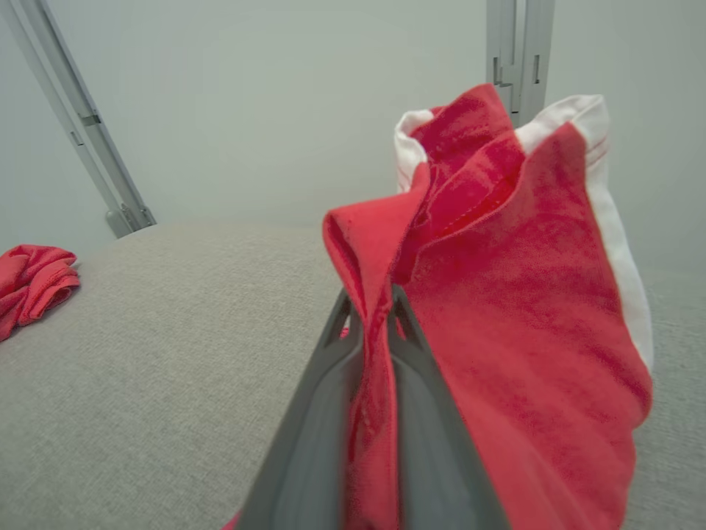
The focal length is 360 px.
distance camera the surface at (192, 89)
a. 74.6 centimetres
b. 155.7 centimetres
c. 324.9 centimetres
a
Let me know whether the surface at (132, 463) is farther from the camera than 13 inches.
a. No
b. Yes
a
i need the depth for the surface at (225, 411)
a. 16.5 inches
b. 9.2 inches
b
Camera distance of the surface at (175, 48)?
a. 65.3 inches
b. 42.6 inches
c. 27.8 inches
c
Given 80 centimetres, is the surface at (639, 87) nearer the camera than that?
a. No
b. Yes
b
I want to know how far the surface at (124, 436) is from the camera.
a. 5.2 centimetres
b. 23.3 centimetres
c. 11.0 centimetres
b
